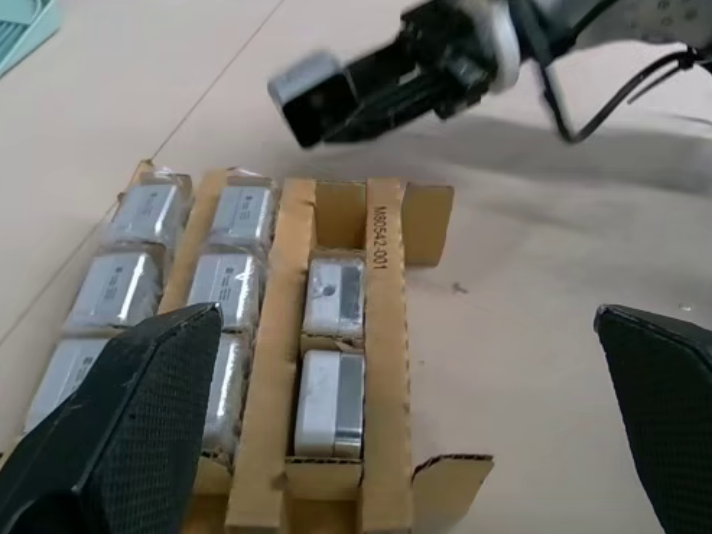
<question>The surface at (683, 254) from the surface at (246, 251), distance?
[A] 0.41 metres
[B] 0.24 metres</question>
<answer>[B] 0.24 metres</answer>
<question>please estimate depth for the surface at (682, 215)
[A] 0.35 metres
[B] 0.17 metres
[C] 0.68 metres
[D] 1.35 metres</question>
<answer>[A] 0.35 metres</answer>
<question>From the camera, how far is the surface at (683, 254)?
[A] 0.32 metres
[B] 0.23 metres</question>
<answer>[A] 0.32 metres</answer>
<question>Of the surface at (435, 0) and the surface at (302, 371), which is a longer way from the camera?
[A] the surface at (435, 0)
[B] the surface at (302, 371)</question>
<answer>[A] the surface at (435, 0)</answer>
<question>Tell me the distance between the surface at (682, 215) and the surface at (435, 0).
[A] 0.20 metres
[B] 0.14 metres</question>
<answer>[A] 0.20 metres</answer>
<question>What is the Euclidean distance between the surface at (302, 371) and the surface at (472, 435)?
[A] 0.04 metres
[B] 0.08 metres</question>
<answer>[B] 0.08 metres</answer>
